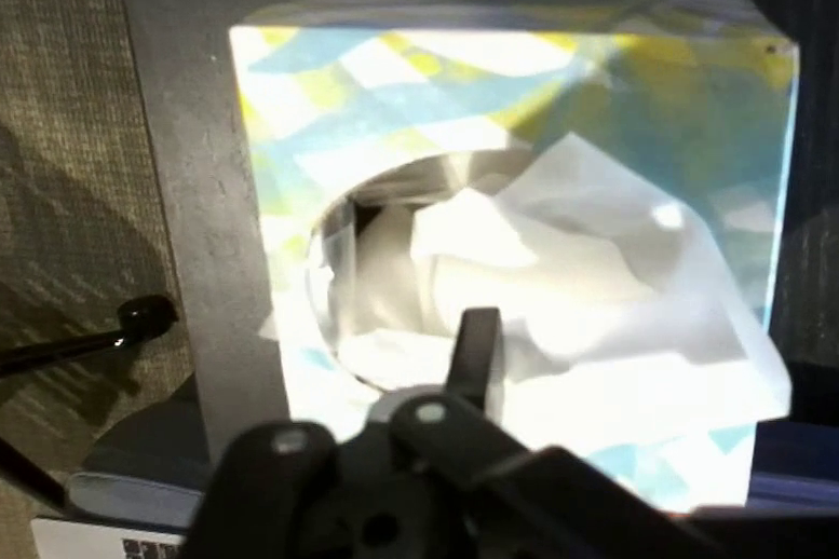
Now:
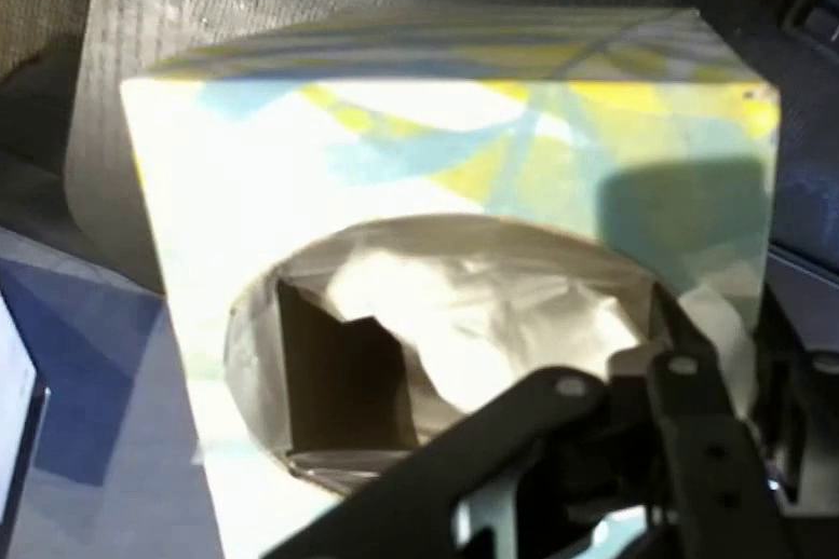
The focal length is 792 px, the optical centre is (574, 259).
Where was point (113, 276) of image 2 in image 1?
hidden
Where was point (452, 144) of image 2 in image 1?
moved
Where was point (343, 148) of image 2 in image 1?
moved
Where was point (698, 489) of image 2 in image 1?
on the gripper
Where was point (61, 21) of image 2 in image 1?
hidden
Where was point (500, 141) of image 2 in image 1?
moved
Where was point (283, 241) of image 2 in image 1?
moved
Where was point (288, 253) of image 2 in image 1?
moved
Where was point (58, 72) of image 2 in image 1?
hidden
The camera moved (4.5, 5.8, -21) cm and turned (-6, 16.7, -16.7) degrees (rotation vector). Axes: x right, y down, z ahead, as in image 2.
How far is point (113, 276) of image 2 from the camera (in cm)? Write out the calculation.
Same point in image 1: hidden, so can't triangulate
Depth by eye ≈ 84.0 cm
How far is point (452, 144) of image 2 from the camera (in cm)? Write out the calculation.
Same point in image 1: it moved, so can't triangulate
Depth by eye ≈ 13.9 cm
